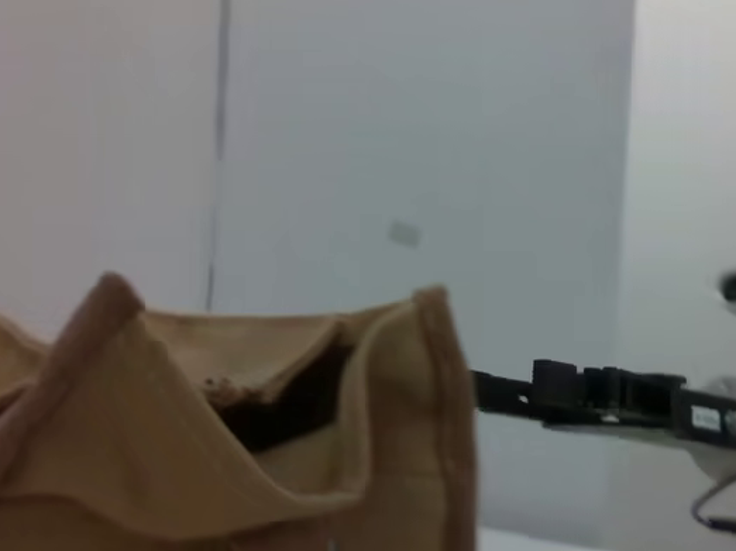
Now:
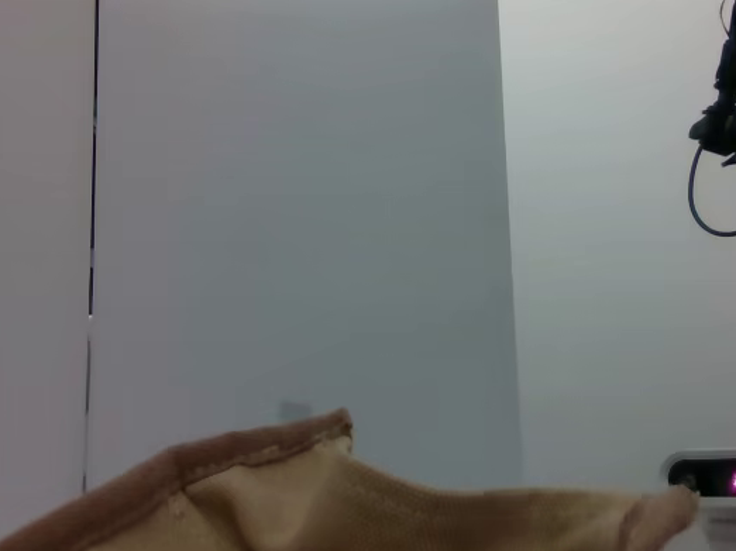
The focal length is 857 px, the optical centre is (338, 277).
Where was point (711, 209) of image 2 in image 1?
out of view
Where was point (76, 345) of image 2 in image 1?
[200, 151]
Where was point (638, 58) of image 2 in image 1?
out of view
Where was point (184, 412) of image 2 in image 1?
[293, 220]
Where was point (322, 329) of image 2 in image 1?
[426, 153]
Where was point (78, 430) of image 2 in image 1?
[199, 228]
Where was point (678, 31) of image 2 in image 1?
out of view
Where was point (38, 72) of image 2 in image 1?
out of view
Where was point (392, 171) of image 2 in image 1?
[511, 0]
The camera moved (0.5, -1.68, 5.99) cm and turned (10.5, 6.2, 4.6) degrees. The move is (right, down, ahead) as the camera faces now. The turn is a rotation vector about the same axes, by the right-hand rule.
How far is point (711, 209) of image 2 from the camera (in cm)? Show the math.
Match in image 1: out of view, so can't triangulate
Depth by eye ≈ 112.7 cm
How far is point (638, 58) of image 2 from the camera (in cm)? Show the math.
Match in image 1: out of view, so can't triangulate
Depth by eye ≈ 132.7 cm
